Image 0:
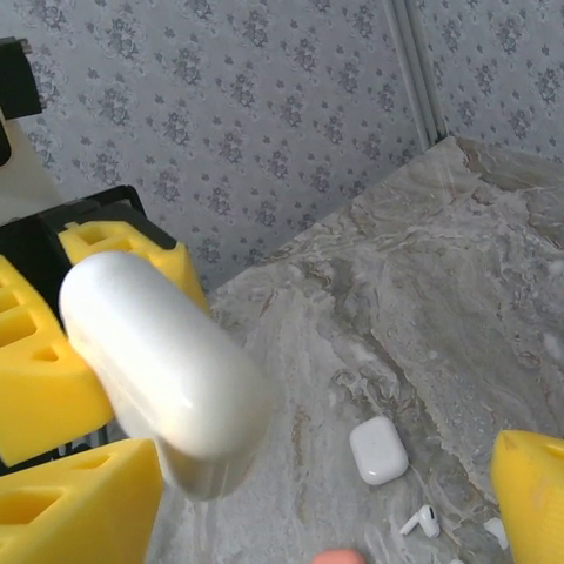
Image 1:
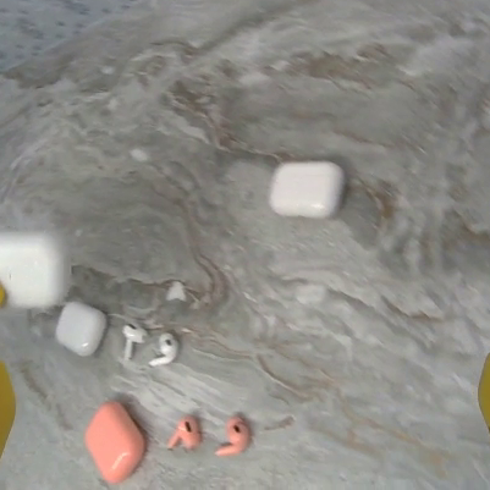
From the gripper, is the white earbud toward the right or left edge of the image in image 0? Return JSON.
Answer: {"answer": "right"}
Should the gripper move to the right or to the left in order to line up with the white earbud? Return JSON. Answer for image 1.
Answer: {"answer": "left"}
